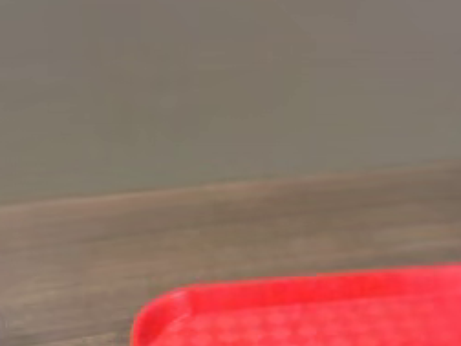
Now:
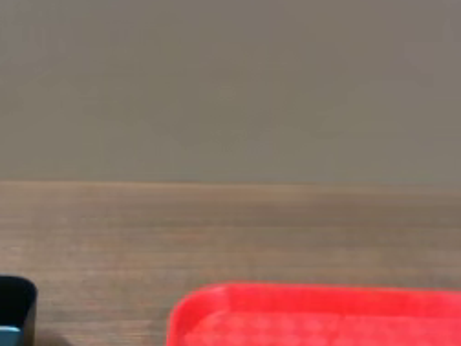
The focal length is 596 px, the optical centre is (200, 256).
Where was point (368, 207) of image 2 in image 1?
[322, 194]
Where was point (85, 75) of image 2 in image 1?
[25, 96]
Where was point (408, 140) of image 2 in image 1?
[354, 123]
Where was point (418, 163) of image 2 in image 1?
[366, 146]
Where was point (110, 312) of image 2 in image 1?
[74, 329]
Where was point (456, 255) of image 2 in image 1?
[411, 231]
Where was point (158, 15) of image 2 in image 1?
[90, 28]
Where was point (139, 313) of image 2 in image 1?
[103, 328]
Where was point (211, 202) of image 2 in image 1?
[167, 207]
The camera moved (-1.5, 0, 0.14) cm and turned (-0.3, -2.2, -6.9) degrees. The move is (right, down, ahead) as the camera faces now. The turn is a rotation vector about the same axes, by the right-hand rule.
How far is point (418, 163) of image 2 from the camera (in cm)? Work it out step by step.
In image 1: (366, 146)
Lens distortion: small
Corrected for the turn = (366, 146) rotated by (0.3, 2.2, 6.9) degrees = (403, 164)
Disparity in x = 403 - 418 = -15 px
Pixels from centre = 403 - 200 = 203 px
Depth = (focal length × move right - pixels from centre × move ahead) / disparity = (596 × (-1.5) - 203 × 0.14) / (-15) = (-894 - 28.42) / (-15) = -922.42 / (-15) = 61.5 cm
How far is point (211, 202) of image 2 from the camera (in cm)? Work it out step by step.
In image 1: (167, 207)
Lens distortion: small
Corrected for the turn = (167, 207) rotated by (0.3, 2.2, 6.9) degrees = (196, 202)
Disparity in x = 196 - 211 = -15 px
Pixels from centre = 196 - 200 = -4 px
Depth = (focal length × move right - pixels from centre × move ahead) / disparity = (596 × (-1.5) - (-4) × 0.14) / (-15) = (-894 - (-0.56)) / (-15) = -893.44 / (-15) = 59.6 cm
